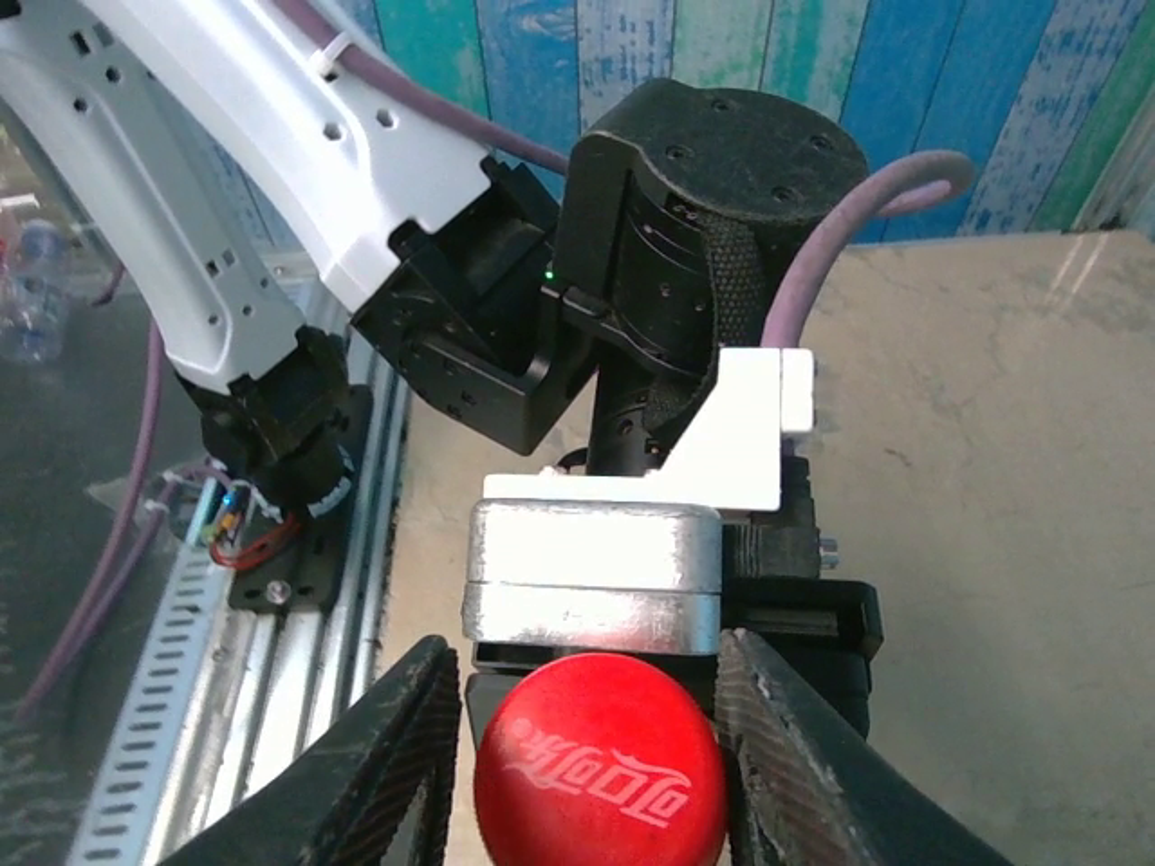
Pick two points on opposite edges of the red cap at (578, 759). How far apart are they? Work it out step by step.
Real size: about 2.9 cm
Endpoints: (477, 759), (720, 759)
Size in pixels = 720 - 477 = 243 px
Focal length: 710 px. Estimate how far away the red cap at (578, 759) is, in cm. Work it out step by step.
Depth = focal length * real size / size in pixels = 710 * 2.9 / 243 = 8.5 cm
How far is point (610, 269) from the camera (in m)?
0.19
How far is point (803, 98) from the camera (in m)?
0.64
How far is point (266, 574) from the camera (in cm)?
46.8
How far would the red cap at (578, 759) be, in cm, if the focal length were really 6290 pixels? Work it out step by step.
Depth = focal length * real size / size in pixels = 6290 * 2.9 / 243 = 75.1 cm
